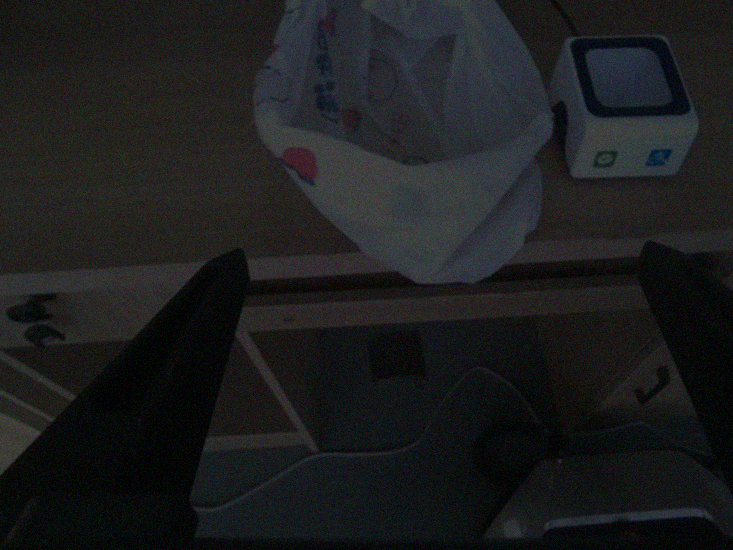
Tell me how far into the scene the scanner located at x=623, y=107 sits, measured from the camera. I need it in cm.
39.1 cm
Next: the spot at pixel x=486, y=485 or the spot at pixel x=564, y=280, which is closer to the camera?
the spot at pixel x=564, y=280
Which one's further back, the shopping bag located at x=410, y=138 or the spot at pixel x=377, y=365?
the spot at pixel x=377, y=365
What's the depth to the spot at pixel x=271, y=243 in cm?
40.4 cm
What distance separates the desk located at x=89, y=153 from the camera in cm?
47.5 cm
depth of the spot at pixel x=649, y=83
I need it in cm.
40.4 cm
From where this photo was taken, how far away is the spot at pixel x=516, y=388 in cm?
104.4 cm
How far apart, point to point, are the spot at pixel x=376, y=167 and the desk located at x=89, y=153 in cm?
30.6 cm
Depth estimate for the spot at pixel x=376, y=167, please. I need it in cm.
32.1 cm
